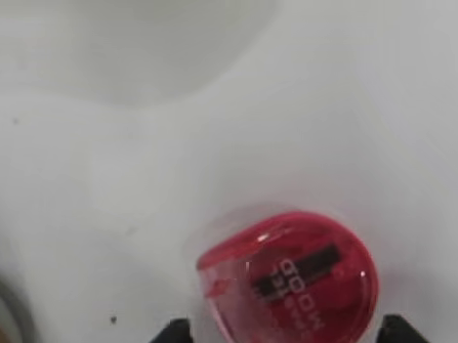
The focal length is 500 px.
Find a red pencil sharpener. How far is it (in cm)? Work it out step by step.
Location: (290, 292)
Endpoints: (221, 329), (370, 254)
Size in pixels = sqrt((370 - 221)^2 + (329 - 254)^2) = 167 px
Physical size: about 4.1 cm
Distance from the camera = focal length * physical size / size in pixels = 500 * 4.1 / 167 = 12.3 cm
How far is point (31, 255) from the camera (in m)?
0.135
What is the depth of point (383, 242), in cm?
13.3
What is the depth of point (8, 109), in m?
0.131
